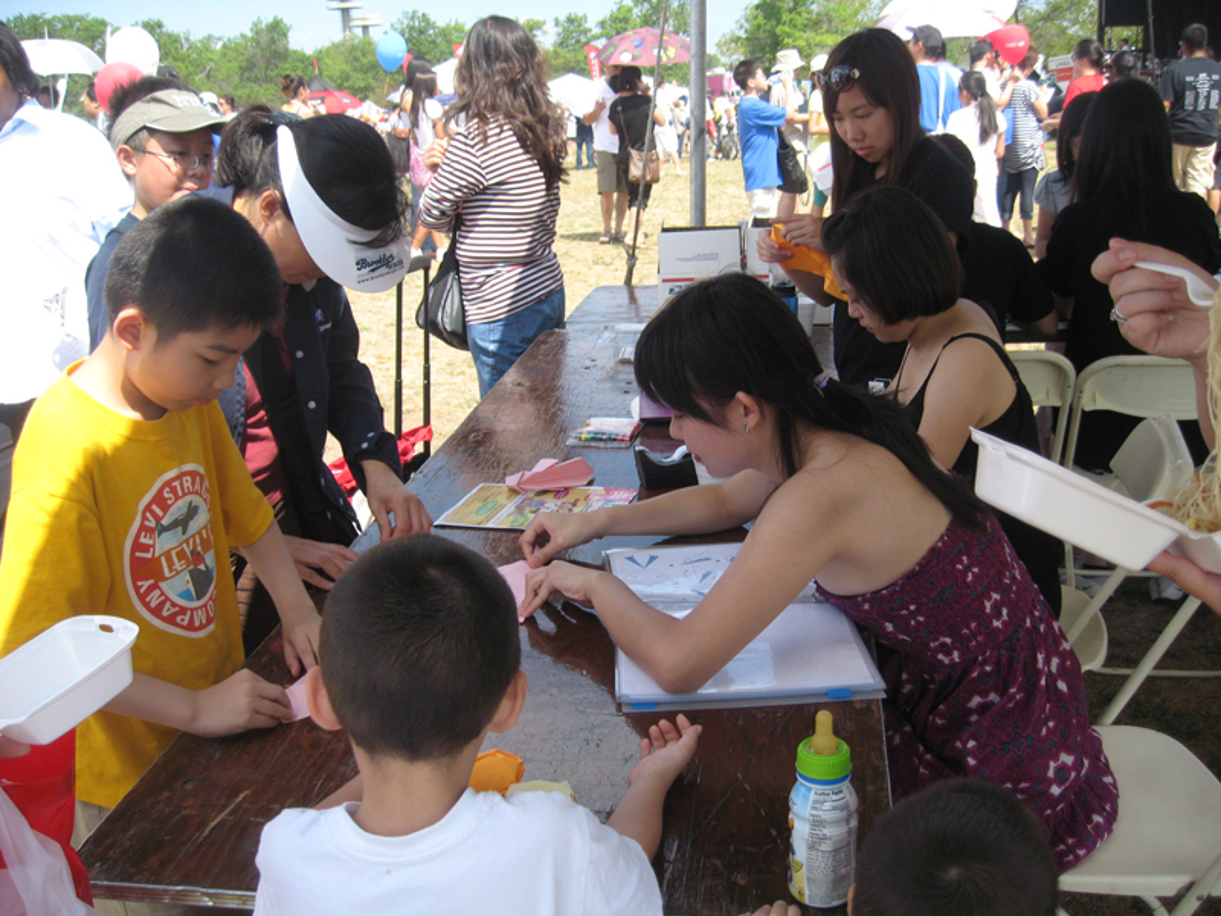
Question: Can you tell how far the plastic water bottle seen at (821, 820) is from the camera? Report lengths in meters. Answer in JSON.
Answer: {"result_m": 1.08}

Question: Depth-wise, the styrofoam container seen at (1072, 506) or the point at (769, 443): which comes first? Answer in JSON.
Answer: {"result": "styrofoam container seen at (1072, 506)"}

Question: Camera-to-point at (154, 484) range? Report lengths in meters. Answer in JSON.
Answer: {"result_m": 1.38}

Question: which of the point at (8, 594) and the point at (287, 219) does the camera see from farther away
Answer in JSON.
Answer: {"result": "point at (287, 219)"}

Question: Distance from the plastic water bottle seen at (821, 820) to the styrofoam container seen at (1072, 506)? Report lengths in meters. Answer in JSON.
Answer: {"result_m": 0.34}

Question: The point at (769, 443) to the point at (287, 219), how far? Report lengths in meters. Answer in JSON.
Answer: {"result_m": 0.66}

